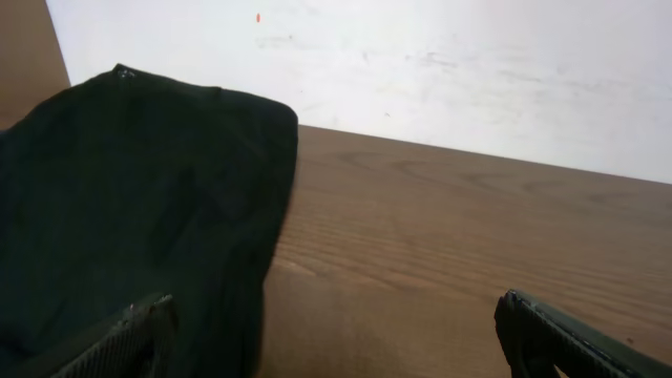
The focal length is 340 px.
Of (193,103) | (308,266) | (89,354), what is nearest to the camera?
(89,354)

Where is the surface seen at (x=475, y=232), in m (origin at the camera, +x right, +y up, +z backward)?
(0.163, -0.052, -0.411)

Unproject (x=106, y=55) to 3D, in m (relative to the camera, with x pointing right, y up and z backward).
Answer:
(-0.404, 0.233, -0.584)

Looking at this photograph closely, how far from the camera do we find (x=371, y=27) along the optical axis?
0.523 meters

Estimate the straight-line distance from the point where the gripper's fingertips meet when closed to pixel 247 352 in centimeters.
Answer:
17.1

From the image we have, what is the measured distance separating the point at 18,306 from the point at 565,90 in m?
0.695

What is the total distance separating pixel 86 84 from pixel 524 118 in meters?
0.631

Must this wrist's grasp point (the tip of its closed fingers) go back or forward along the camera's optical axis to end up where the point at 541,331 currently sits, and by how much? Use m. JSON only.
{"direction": "back", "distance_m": 0.018}

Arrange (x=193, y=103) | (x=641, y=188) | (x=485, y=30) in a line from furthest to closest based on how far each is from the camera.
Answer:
(x=641, y=188), (x=485, y=30), (x=193, y=103)

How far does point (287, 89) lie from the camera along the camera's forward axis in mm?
586

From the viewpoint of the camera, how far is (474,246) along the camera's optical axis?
15.31 inches

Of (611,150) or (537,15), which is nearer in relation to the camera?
(537,15)

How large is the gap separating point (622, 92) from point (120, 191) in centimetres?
70.1

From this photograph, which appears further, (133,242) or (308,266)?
(308,266)

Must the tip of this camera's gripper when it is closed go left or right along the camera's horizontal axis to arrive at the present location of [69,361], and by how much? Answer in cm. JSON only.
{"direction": "left", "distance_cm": 4.6}

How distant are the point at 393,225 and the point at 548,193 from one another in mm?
285

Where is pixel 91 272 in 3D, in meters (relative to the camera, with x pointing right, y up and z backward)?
(-0.164, -0.055, -0.223)

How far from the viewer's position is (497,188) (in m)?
0.511

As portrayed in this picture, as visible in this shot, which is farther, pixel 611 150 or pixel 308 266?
pixel 611 150

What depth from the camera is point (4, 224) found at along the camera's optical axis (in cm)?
24.6

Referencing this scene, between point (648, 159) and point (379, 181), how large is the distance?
1.639 ft

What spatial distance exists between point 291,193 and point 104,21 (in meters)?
0.450

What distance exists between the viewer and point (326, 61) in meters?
0.555

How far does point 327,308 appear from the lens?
291mm

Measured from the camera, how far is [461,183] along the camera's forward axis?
0.512 meters

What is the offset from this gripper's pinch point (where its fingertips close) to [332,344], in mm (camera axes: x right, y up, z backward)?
(-5, -87, -168)

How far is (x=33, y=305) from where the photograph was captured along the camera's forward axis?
210 mm
